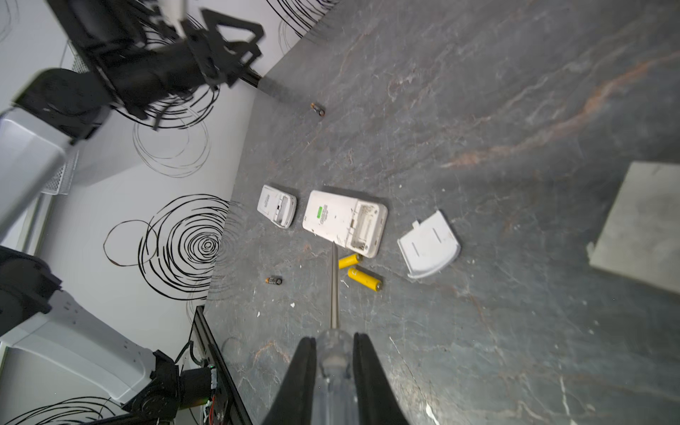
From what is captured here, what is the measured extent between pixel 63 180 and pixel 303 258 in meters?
0.616

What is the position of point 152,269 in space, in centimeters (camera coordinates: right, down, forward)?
(-52.3, 15.8, 68.9)

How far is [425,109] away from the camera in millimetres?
245

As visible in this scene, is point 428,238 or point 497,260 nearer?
point 497,260

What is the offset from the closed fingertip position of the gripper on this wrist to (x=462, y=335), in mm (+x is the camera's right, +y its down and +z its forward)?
(97, 36, 82)

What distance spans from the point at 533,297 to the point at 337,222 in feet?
0.616

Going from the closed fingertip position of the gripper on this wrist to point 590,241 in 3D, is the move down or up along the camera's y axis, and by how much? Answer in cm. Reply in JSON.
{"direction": "up", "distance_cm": 3.4}

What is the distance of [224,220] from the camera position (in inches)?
31.33

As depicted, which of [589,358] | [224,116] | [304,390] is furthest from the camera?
[224,116]

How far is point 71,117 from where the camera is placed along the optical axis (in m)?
0.279

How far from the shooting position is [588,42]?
6.16 inches

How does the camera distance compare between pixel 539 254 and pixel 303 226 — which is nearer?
pixel 539 254

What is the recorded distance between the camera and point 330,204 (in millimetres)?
307

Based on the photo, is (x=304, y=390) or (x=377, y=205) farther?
(x=377, y=205)

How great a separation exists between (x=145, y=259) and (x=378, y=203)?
73.1 cm

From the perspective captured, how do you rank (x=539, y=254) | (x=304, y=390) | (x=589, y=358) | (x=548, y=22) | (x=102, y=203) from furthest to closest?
1. (x=102, y=203)
2. (x=548, y=22)
3. (x=539, y=254)
4. (x=589, y=358)
5. (x=304, y=390)

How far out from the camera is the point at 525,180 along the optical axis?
16.7 centimetres

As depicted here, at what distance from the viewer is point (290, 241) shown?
1.315 ft

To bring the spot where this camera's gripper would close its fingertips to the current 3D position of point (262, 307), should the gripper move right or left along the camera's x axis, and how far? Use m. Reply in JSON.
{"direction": "left", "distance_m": 0.125}

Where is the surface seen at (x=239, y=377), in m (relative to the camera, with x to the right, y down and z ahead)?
(-0.171, 0.285, 0.437)

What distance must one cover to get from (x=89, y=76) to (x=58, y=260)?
1.818ft

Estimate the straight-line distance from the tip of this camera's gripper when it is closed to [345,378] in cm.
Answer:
2.7

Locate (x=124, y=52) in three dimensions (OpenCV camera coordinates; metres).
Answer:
(-0.265, -0.190, 0.304)

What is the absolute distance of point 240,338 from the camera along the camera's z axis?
469 millimetres

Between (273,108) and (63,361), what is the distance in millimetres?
575

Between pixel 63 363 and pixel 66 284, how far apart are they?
37.2cm

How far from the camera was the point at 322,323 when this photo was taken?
29.6 centimetres
